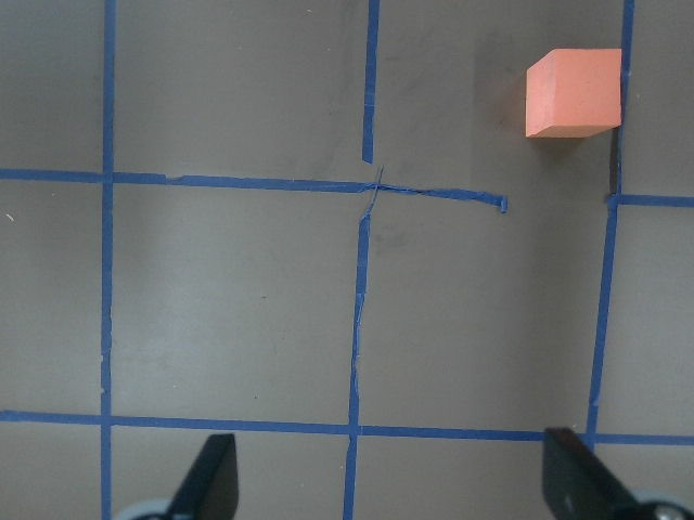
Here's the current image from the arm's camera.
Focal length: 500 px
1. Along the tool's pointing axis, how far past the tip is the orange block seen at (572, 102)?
0.274 metres
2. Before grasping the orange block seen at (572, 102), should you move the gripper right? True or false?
True
